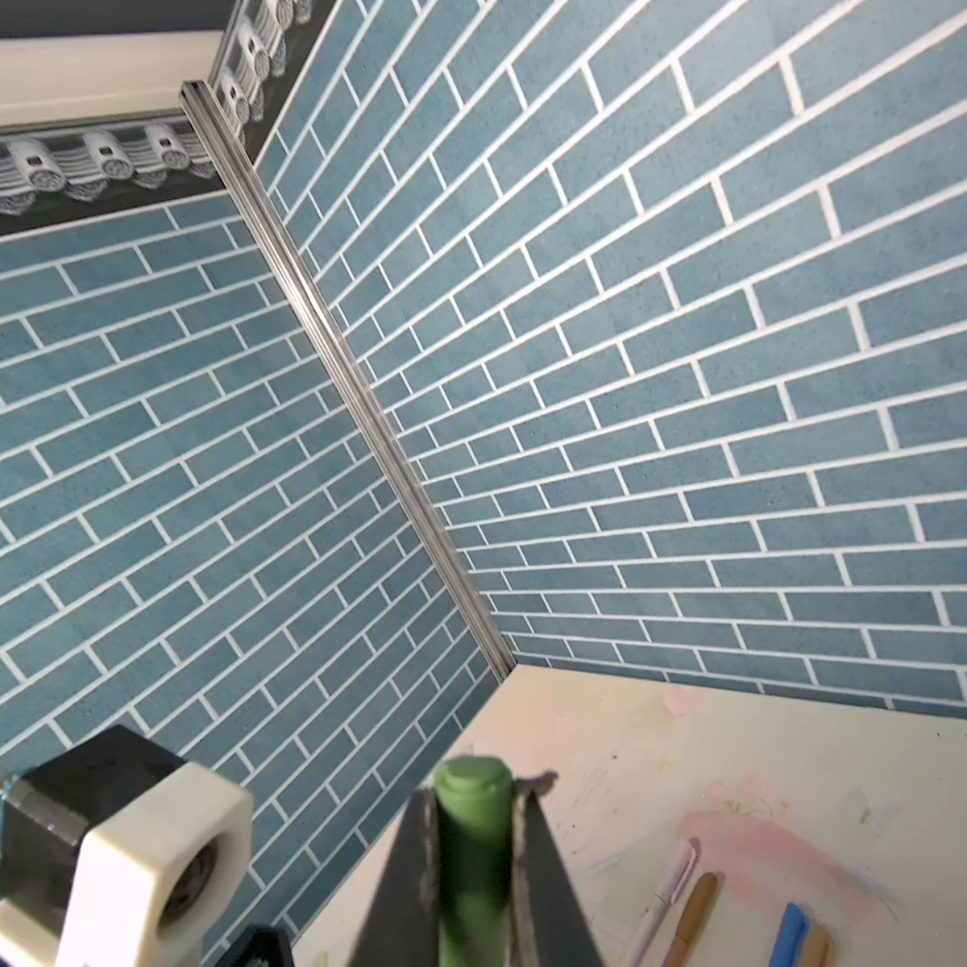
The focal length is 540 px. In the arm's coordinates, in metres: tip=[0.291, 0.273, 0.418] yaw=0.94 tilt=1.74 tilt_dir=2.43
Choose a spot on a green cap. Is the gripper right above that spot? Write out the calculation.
Green cap: pixel (470, 836)
Going straight down, the gripper lands at: (460, 818)
Gap right in the picture: about 0.004 m
Gap up in the picture: about -0.008 m
Picture right, in the arm's axes = (cos(yaw), sin(yaw)) = (cos(0.94), sin(0.94)) = (0.590, 0.808)
Picture up, in the arm's axes = (-sin(yaw), cos(yaw)) = (-0.808, 0.590)
Move = gap right * picture right + gap up * picture up = 0.004 * (0.590, 0.808) + (-0.008) * (-0.808, 0.590) = (0.009, -0.001) m
Goal = tip + move = (0.291, 0.273) + (0.009, -0.001) = (0.300, 0.272) m
Distance to move = sqrt(0.009^2 + (-0.001)^2) = 0.009 m
Lined up (within 0.02 m)? 0.009 < 0.02, so yes
